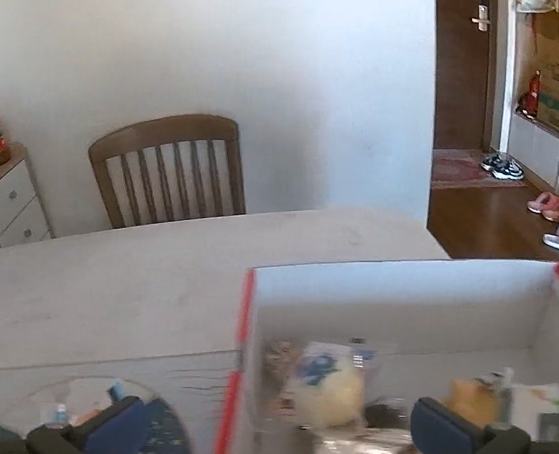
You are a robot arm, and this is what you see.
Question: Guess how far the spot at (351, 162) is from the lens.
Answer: about 53.1 inches

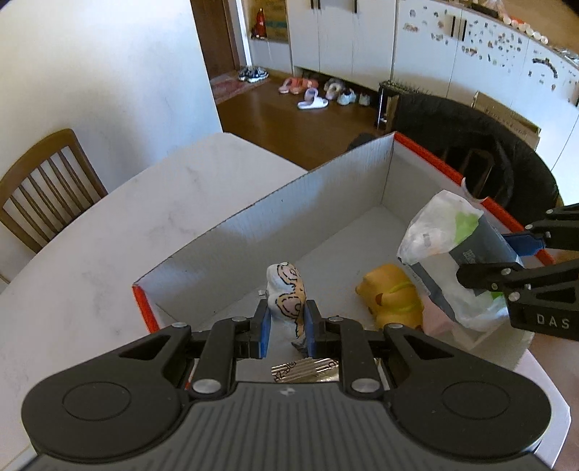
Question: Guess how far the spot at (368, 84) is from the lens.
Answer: about 67.9 inches

